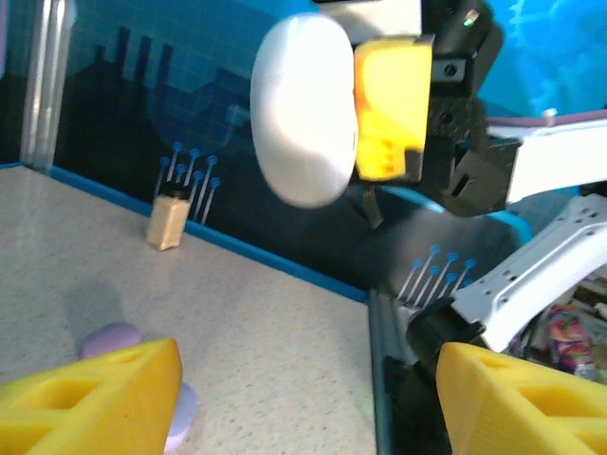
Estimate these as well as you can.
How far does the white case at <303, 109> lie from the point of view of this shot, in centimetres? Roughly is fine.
It's about 9 cm away.
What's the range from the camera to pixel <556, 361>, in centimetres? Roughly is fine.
Depth: 68 cm.
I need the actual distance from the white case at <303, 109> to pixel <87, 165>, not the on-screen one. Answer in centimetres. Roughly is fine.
81 cm
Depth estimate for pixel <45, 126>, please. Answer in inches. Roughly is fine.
It's roughly 28 in from the lens.
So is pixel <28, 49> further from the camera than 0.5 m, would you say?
Yep
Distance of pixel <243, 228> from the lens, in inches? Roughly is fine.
About 30 in from the camera.
